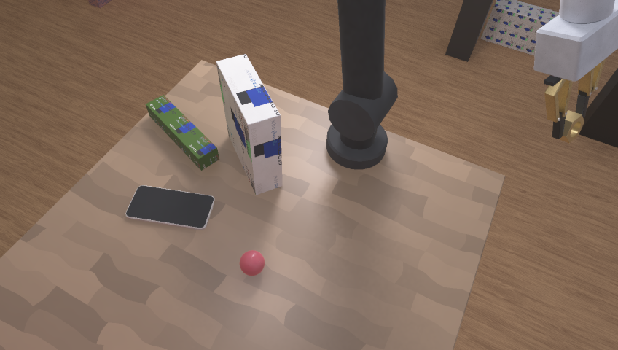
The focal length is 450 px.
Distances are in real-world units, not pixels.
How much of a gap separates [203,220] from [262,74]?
1722mm

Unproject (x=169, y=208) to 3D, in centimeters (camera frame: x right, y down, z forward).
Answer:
(-26.1, 6.2, 83.7)

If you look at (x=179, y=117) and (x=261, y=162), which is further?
(x=179, y=117)

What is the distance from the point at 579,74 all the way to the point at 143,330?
0.72 m

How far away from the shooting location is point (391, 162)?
92.9 cm

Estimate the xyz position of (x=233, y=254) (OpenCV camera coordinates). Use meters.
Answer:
(-0.134, 0.141, 0.793)

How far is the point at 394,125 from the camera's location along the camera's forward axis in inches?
87.96

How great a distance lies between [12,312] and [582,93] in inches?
36.77

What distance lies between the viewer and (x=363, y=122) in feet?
2.65

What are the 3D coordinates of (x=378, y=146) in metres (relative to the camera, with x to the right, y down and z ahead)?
(0.141, -0.058, 0.908)

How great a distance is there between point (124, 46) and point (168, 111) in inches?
72.97

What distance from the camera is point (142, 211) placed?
83.0 cm

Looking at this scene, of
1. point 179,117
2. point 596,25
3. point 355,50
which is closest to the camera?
point 596,25

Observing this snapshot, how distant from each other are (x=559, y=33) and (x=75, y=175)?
1.99m

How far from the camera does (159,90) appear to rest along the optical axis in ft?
7.65

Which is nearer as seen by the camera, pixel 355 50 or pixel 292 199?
pixel 355 50

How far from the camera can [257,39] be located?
8.552 feet

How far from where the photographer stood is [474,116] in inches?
90.19

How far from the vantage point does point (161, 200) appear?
84.5cm

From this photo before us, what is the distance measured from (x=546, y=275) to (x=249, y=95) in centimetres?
156.2

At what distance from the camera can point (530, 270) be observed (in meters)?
1.79

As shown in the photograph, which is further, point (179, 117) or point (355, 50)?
point (179, 117)

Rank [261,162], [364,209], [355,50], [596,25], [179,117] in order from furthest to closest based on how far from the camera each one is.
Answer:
[179,117] > [364,209] > [261,162] > [355,50] > [596,25]
